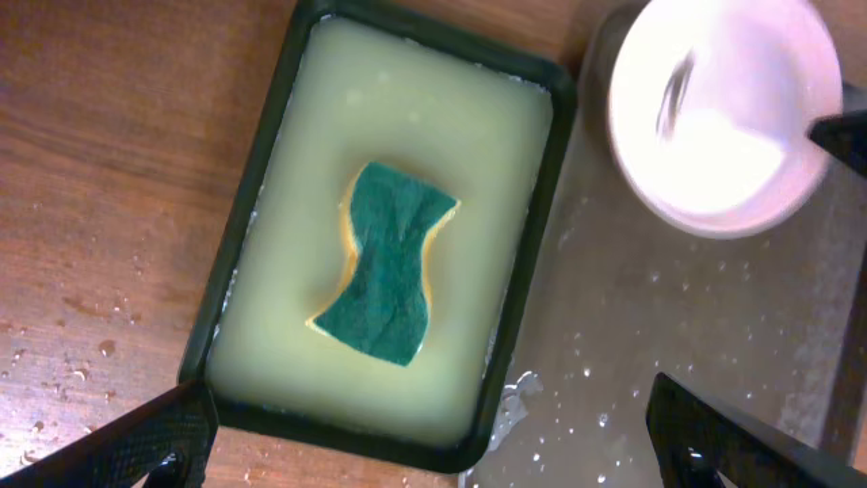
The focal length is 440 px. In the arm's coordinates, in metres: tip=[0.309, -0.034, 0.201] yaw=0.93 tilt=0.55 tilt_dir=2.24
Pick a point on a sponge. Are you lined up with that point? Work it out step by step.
Sponge: at (374, 319)
Going straight down, the gripper lands at: (385, 316)
Gap right in the image ~ -0.007 m
Gap up in the image ~ -0.003 m
Image right, in the arm's axes = (cos(yaw), sin(yaw)) = (cos(0.93), sin(0.93)) = (0.598, 0.802)
Image up, in the arm's axes = (-sin(yaw), cos(yaw)) = (-0.802, 0.598)
Move = gap right * image right + gap up * image up = -0.007 * (0.598, 0.802) + (-0.003) * (-0.802, 0.598) = (-0.002, -0.007) m
New position = tip + move = (0.309, -0.034) + (-0.002, -0.007) = (0.307, -0.041) m
Length of the move = sqrt((-0.002)**2 + (-0.007)**2) = 0.007 m
Lined up (within 0.02 m)? 0.007 < 0.02, so yes
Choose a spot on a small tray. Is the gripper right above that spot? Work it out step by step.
Small tray: at (366, 446)
Going straight down, the gripper lands at: (385, 316)
Gap right in the image ~ -0.010 m
Gap up in the image ~ -0.090 m
Image right, in the arm's axes = (cos(yaw), sin(yaw)) = (cos(0.93), sin(0.93)) = (0.598, 0.802)
Image up, in the arm's axes = (-sin(yaw), cos(yaw)) = (-0.802, 0.598)
Move = gap right * image right + gap up * image up = -0.010 * (0.598, 0.802) + (-0.090) * (-0.802, 0.598) = (0.066, -0.062) m
New position = tip + move = (0.309, -0.034) + (0.066, -0.062) = (0.375, -0.096) m
Length of the move = sqrt(0.066**2 + (-0.062)**2) = 0.091 m
Lined up (within 0.02 m)? 0.091 >= 0.02, so no
